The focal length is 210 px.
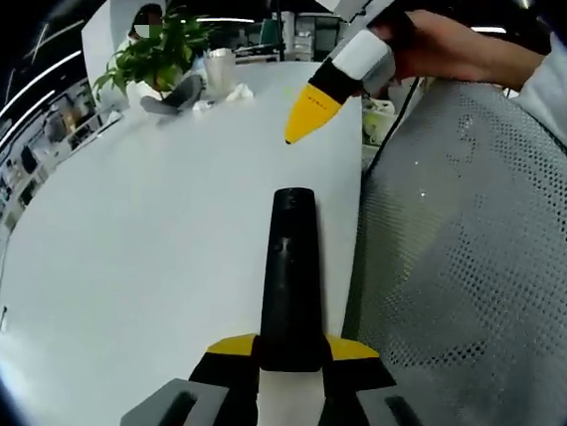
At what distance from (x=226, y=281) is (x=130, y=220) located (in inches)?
6.16

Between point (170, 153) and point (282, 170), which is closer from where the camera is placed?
point (282, 170)

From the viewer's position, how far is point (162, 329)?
0.401 ft

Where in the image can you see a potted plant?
(153, 60)

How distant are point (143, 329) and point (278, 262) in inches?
4.91

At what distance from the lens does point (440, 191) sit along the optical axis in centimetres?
11.8

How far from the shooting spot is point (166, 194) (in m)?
0.228

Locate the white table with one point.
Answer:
[145,253]

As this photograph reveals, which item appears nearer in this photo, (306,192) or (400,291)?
(400,291)

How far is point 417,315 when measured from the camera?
10.2cm

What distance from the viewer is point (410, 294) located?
0.116m

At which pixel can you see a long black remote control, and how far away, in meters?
(289, 274), 0.125 meters

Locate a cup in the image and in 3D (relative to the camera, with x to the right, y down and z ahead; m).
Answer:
(219,72), at (-0.165, -0.359, 0.428)

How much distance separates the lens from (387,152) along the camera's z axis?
19.8 centimetres

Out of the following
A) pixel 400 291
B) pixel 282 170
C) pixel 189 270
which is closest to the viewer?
pixel 400 291

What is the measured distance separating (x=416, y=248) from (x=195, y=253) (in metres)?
0.177

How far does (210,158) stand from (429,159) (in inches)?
10.14

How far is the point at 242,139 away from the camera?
0.301 metres

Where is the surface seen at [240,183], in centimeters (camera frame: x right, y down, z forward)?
(-4.8, -3.3, 22.9)

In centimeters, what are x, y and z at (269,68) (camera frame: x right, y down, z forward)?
(-8.0, -72.0, 86.2)

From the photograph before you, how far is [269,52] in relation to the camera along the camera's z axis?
213.3 centimetres
